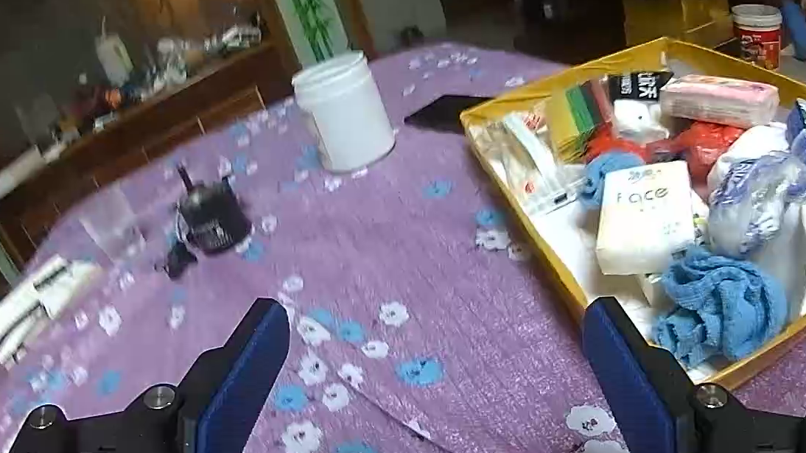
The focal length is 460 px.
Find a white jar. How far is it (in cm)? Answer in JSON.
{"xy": [345, 110], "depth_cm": 44.5}
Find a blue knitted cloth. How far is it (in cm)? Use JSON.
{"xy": [723, 305], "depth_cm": 15.3}
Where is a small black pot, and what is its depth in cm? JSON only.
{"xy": [210, 217], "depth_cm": 38.5}
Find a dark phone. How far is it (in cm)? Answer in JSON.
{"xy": [439, 113], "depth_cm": 52.2}
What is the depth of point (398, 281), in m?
0.295
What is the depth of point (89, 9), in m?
1.111
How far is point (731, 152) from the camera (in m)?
0.222
